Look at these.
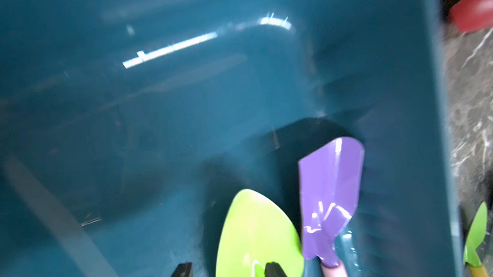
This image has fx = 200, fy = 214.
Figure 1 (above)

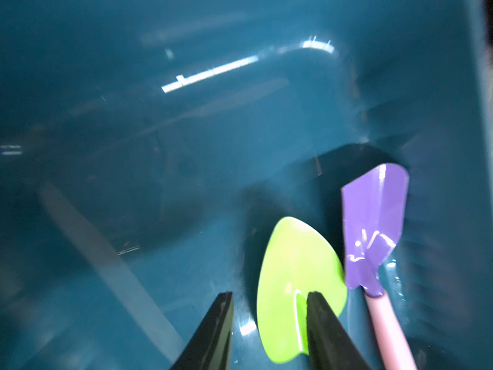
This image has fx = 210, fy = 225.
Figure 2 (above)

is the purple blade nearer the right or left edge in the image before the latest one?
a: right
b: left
a
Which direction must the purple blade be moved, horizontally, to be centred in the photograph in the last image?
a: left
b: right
a
